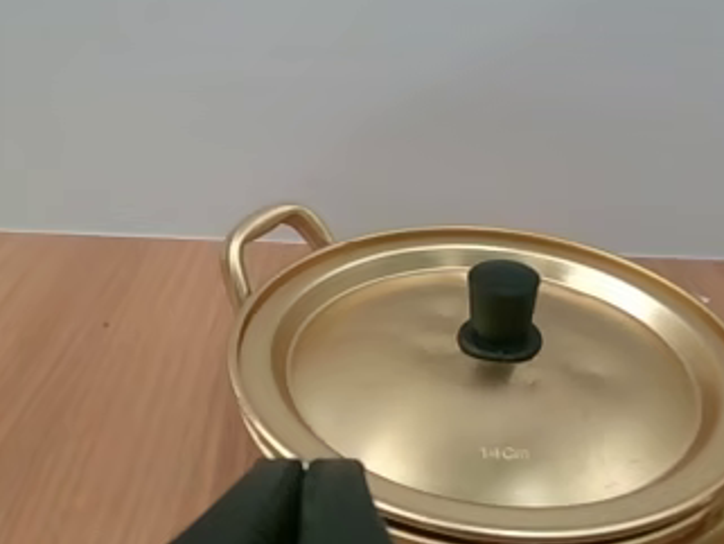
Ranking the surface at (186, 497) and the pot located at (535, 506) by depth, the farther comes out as the surface at (186, 497).
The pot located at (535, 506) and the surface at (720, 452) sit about 60 mm from each other.
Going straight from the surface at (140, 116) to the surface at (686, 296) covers 301 mm.
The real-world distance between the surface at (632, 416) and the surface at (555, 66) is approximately 247 mm.
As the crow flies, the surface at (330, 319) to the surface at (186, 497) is 88 mm.
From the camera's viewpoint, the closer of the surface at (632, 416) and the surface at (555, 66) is the surface at (632, 416).
